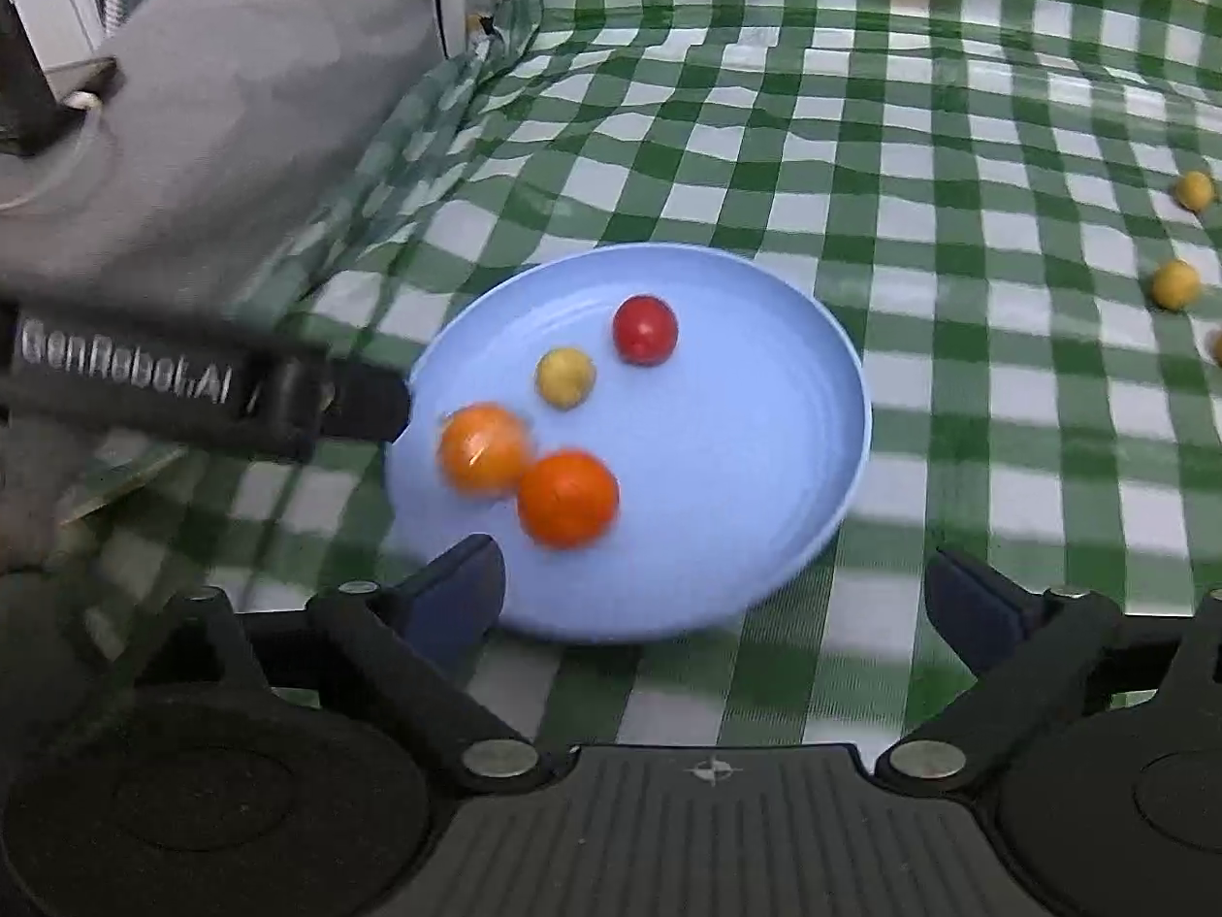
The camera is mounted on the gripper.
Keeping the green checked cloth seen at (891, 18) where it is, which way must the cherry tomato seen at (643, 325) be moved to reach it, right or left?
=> right
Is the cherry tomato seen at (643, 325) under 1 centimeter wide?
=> No
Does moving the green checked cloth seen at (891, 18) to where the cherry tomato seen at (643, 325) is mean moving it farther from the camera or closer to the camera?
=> closer
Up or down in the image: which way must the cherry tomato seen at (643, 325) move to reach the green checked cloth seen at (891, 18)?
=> up
